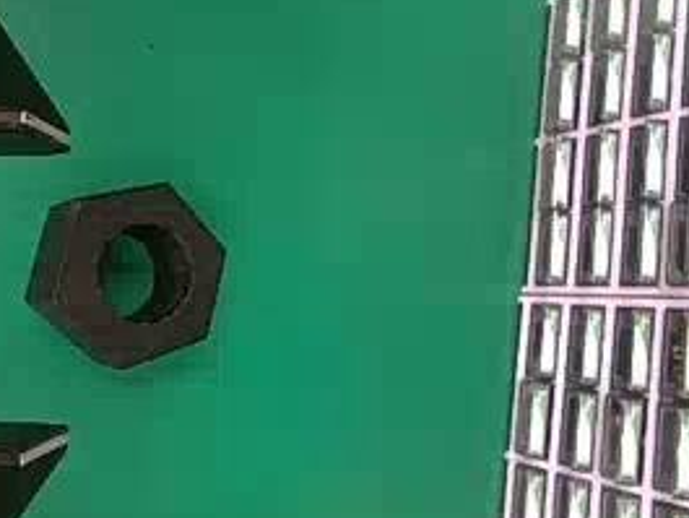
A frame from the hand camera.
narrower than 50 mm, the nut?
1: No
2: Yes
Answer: 1
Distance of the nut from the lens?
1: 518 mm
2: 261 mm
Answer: 2
